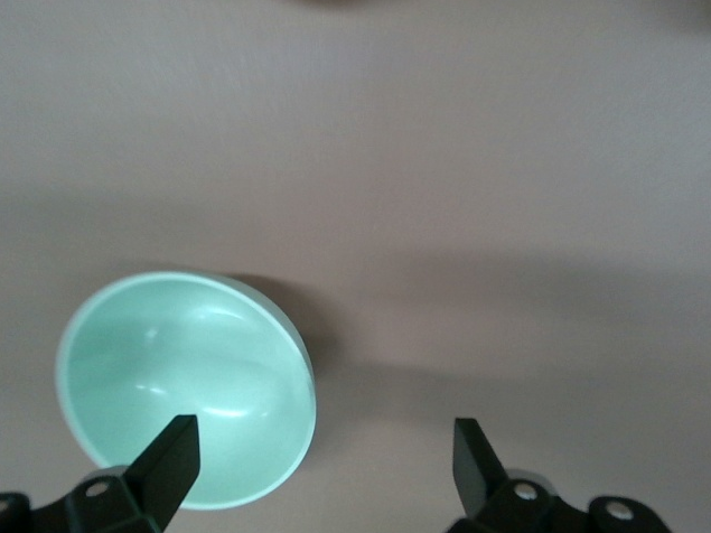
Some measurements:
Q1. Find out if the surface at (x=582, y=411) is farther than 60 cm from the camera
A1. No

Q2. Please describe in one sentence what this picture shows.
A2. The picture shows a glossy mint-green bowl on a plain greyish surface, with two black gripper fingers visible along the lower edge.

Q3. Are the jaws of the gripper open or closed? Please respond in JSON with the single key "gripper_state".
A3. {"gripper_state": "open"}

Q4. camera to the green bowl seen at (x=186, y=389) distance pls
Report lengths in centimetres.
A4. 27.3

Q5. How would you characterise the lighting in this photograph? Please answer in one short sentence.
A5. The lighting is rather dim and soft, with diffuse shadows falling across the surface.

